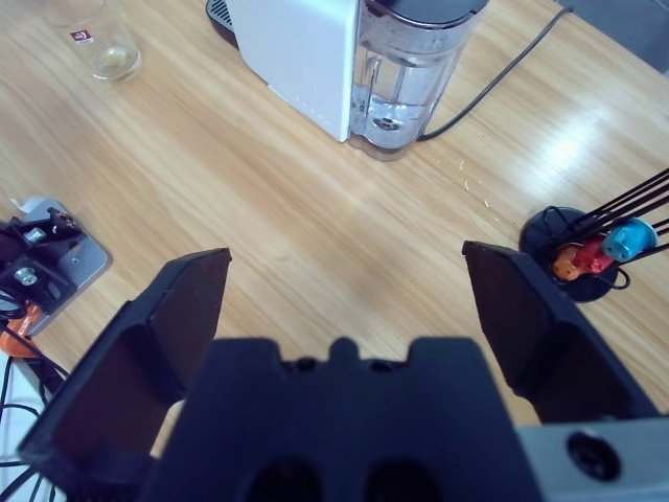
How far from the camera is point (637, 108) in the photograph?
411 millimetres

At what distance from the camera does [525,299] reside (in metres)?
0.082

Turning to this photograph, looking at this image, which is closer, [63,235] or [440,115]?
[63,235]

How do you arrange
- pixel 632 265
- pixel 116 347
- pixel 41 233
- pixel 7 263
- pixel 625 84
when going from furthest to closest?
pixel 625 84
pixel 632 265
pixel 41 233
pixel 7 263
pixel 116 347

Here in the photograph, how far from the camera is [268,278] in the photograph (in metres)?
0.328

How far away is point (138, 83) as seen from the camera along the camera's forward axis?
0.388 m

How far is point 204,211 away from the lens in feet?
1.132

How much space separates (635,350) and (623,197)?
171 millimetres

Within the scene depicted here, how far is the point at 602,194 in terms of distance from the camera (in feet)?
1.224

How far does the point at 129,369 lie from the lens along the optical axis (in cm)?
7.0

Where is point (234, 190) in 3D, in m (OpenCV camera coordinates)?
(-0.123, -0.085, 0.353)

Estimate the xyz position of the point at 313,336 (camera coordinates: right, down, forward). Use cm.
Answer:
(-3.0, 7.2, 31.5)

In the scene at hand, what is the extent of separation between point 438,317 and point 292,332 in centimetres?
15.3

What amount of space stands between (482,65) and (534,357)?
18.56 inches

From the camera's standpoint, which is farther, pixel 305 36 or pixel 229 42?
pixel 229 42

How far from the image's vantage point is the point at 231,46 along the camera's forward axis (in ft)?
1.347

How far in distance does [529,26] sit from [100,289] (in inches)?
25.72
